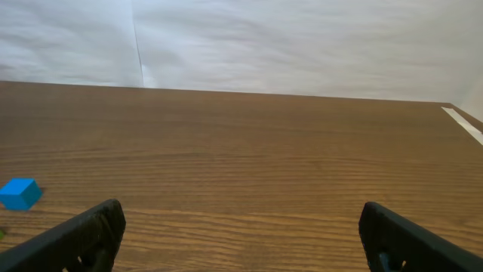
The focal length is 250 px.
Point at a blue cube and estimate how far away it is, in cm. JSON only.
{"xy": [18, 193], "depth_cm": 28.8}
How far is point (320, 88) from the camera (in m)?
0.64
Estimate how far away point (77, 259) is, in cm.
7.4
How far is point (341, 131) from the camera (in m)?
0.50
